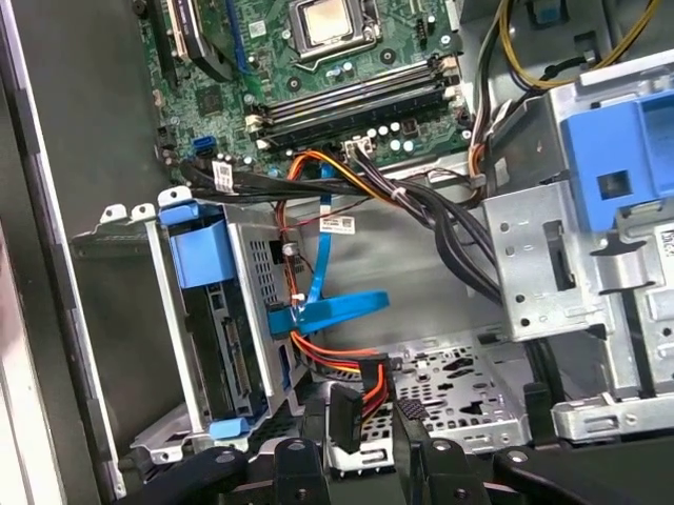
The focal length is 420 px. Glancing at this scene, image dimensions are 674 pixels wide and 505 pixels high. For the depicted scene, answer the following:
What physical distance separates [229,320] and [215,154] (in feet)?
0.599

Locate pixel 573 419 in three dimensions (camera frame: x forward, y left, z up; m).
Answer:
(0.165, -0.095, -0.064)

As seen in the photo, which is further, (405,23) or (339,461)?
(405,23)

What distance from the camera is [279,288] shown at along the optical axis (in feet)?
0.855

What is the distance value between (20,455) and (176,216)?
0.390 metres

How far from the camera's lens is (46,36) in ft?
0.759

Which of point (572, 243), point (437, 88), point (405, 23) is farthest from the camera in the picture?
point (405, 23)

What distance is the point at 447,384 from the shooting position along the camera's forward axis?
0.257 meters

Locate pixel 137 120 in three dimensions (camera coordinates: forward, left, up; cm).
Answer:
(32.3, 15.4, 10.8)

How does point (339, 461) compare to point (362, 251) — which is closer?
point (339, 461)

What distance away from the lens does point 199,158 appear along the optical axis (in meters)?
0.340

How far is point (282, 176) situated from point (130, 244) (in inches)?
4.92

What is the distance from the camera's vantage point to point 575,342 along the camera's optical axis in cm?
19.5

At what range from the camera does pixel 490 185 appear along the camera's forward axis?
0.248 meters

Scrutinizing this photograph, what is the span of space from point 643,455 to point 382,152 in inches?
9.58

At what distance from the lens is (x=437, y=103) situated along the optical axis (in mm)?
314

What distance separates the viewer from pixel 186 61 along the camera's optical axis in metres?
0.345

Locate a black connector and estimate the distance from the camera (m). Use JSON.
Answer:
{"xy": [347, 416], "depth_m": 0.167}
